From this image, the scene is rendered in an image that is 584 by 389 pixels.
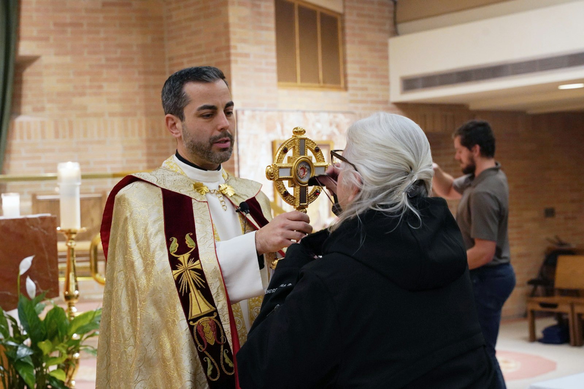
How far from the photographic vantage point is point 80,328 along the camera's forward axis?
2.92 m

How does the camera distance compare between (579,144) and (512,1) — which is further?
(579,144)

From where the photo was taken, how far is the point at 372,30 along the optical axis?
796cm

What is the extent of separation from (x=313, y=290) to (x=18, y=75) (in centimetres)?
662

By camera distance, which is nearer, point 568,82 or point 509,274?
point 509,274

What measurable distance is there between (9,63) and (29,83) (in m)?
0.29

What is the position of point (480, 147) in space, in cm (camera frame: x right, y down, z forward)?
(120, -30, 434)

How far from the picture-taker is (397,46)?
801 cm

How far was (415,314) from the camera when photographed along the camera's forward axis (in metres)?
1.54

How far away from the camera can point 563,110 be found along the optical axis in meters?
9.43

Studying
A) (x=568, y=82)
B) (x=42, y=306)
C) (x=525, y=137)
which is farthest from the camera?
(x=525, y=137)

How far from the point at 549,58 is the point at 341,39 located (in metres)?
2.29

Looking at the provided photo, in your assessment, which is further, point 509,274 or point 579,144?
point 579,144

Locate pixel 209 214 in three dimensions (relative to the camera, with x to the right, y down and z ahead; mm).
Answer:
(-275, 67, 2277)

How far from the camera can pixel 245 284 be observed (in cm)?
217

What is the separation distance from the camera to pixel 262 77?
701cm

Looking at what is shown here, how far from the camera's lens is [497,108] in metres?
9.02

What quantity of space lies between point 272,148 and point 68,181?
3.87 metres

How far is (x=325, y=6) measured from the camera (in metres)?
7.57

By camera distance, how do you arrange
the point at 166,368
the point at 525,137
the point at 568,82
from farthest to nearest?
the point at 525,137 > the point at 568,82 > the point at 166,368

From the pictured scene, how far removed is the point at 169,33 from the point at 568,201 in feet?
20.5

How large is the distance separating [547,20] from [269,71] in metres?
2.81

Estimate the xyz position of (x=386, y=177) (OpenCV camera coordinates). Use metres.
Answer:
(0.22, -0.04, 1.61)
